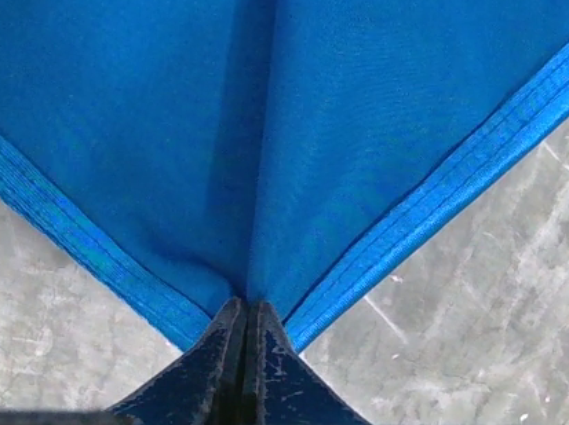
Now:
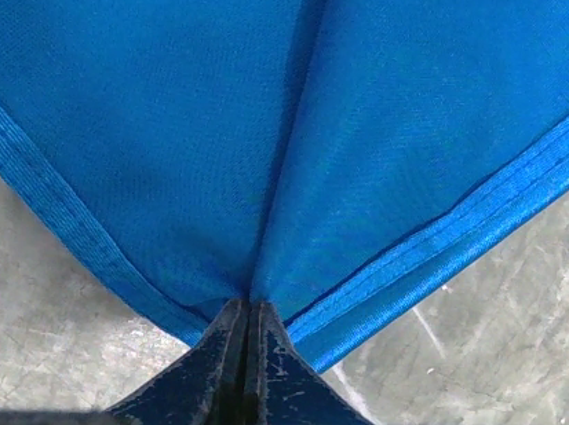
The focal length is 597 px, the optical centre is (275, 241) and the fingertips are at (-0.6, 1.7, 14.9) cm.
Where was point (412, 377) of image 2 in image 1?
[377, 363]
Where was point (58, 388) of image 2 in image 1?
[45, 387]
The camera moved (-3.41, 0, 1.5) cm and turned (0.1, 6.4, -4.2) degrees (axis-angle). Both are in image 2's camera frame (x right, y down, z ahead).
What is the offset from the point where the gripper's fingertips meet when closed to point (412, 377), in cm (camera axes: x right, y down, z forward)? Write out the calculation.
In image 1: (377, 363)
Lens distortion: small
Without the rotation = (377, 363) rotated by (-0.1, -6.4, 4.2) degrees = (300, 367)
Disparity in x = 300 − 412 = -112 px
Pixels from centre = 300 − 275 = 25 px
Depth = (focal length × move right − pixels from centre × move ahead) / disparity = (597 × (-3.41) − 25 × 1.5) / (-112) = (-2035.77 − 37.5) / (-112) = -2073.27 / (-112) = 18.5 cm
Right of the camera = (x − centre x) × depth / focal length = (412 − 275) × 18.5 / 597 = 4.2 cm
Down from the camera = (y − centre y) × depth / focal length = (377 − 241) × 18.5 / 597 = 4.2 cm
Offset = (right, down, depth) − fingertips = (4.2, 4.2, 18.5) − (-0.6, 1.7, 14.9) = (4.8, 2.5, 3.6) cm
Is that point where the fingertips would close? no
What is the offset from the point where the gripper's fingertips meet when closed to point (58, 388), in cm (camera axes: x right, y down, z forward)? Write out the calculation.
In image 1: (45, 387)
Lens distortion: small
Without the rotation = (45, 387) rotated by (-0.1, -6.4, 4.2) degrees = (-46, 375)
Disparity in x = -46 − 58 = -104 px
Pixels from centre = -46 − 275 = -321 px
Depth = (focal length × move right − pixels from centre × move ahead) / disparity = (597 × (-3.41) − (-321) × 1.5) / (-104) = (-2035.77 − (-481.5)) / (-104) = -1554.27 / (-104) = 14.9 cm
Right of the camera = (x − centre x) × depth / focal length = (58 − 275) × 14.9 / 597 = -5.4 cm
Down from the camera = (y − centre y) × depth / focal length = (388 − 241) × 14.9 / 597 = 3.7 cm
Offset = (right, down, depth) − fingertips = (-5.4, 3.7, 14.9) − (-0.6, 1.7, 14.9) = (-4.8, 2.0, 0.0) cm
Is that point where the fingertips would close? maybe
